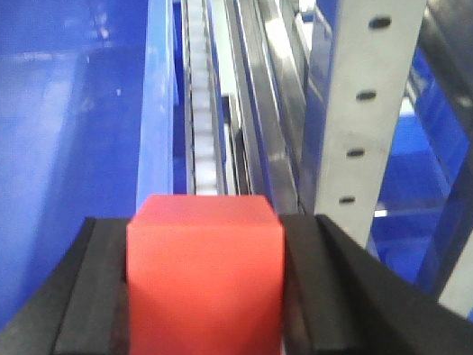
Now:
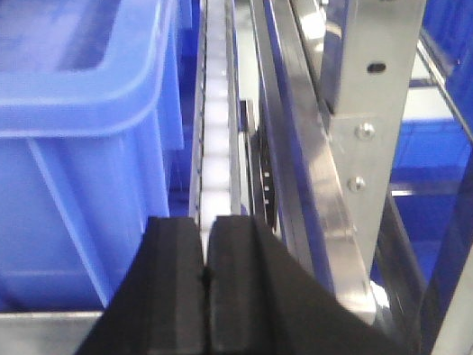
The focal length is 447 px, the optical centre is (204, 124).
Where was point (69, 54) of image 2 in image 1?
[66, 136]
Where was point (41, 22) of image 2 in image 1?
[33, 96]
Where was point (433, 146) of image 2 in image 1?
[407, 134]
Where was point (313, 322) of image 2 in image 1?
on the gripper
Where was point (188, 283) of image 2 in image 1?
on the gripper
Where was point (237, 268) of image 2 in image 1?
on the gripper
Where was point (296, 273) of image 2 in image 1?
on the gripper
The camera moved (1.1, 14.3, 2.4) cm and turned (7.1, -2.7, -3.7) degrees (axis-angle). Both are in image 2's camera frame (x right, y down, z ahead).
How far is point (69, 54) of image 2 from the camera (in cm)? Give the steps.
Same point in image 1: (66, 136)
Lens distortion: small
Corrected for the turn = (66, 136) rotated by (-7.1, 2.7, 3.7) degrees = (85, 183)
Disparity in y = 183 - 54 = 129 px
Pixels from centre = 183 - 124 = 59 px
Depth = (focal length · move down - pixels from centre · move ahead) / disparity = (447 · 14.3 - 59 · 2.4) / 129 = (6392.1 - 141.6) / 129 = 6250.5 / 129 = 48.5 cm
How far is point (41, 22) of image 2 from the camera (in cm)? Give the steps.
Same point in image 1: (33, 96)
Lens distortion: small
Corrected for the turn = (33, 96) rotated by (-7.1, 2.7, 3.7) degrees = (57, 141)
Disparity in y = 141 - 22 = 119 px
Pixels from centre = 141 - 124 = 17 px
Depth = (focal length · move down - pixels from centre · move ahead) / disparity = (447 · 14.3 - 17 · 2.4) / 119 = (6392.1 - 40.8) / 119 = 6351.3 / 119 = 53.4 cm
